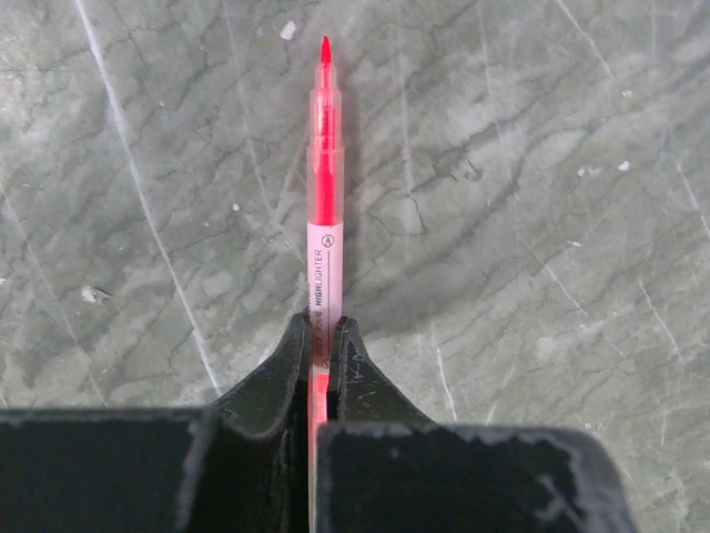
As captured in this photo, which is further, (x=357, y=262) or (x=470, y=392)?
(x=470, y=392)

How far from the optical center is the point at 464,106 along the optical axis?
4.90 inches

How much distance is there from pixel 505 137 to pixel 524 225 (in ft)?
0.087

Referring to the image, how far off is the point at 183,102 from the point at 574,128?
0.103 metres

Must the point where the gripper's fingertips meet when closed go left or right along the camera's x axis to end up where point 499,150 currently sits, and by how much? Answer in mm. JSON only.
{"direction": "right", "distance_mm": 46}

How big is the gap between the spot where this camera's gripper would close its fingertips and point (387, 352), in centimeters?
2.2

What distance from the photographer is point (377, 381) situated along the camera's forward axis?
0.302 ft

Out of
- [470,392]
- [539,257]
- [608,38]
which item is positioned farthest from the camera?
[470,392]

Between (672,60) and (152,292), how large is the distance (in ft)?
0.514

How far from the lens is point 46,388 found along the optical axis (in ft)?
0.533

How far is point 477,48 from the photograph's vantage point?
0.119m

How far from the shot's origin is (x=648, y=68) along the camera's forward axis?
0.121 meters

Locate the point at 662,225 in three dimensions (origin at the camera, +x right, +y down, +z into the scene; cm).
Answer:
(8.9, -1.2, 13.8)

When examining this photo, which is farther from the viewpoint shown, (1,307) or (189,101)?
(1,307)

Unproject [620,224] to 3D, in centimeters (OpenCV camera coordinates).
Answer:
(7.7, -1.2, 13.8)

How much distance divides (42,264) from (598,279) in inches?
6.64

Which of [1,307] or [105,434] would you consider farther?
[1,307]

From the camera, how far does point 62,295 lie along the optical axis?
0.484 feet

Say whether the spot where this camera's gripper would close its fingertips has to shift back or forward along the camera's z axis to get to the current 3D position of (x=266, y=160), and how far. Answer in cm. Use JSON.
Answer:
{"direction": "back", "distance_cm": 1.9}

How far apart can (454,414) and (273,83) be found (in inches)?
4.78

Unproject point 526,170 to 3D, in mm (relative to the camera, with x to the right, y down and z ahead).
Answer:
(47, -26, 131)

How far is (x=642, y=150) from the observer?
5.09 inches

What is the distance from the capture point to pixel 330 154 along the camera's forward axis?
0.414 ft

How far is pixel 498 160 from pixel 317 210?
5.1cm

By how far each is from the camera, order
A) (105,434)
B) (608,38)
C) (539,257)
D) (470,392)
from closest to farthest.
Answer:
(105,434) < (608,38) < (539,257) < (470,392)

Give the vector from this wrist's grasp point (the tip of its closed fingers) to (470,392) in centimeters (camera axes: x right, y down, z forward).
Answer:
(4.7, 2.4, 1.4)

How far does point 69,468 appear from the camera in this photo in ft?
0.104
